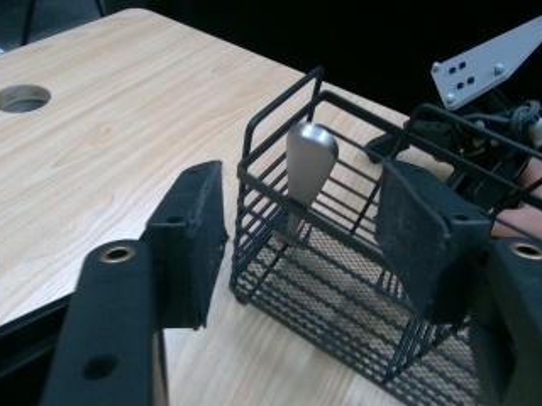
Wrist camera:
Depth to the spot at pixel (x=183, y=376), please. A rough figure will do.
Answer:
22 centimeters.
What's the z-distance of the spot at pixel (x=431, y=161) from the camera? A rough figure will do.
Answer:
38 centimeters.
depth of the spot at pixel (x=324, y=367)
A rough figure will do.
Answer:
23 centimeters.
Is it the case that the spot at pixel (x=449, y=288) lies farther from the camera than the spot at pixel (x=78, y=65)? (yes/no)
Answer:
No.
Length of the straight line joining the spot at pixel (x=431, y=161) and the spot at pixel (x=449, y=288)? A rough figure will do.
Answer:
33 centimeters.
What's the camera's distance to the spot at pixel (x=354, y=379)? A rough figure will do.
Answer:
23 centimeters.
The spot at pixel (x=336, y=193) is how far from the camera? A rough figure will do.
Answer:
34 centimeters.
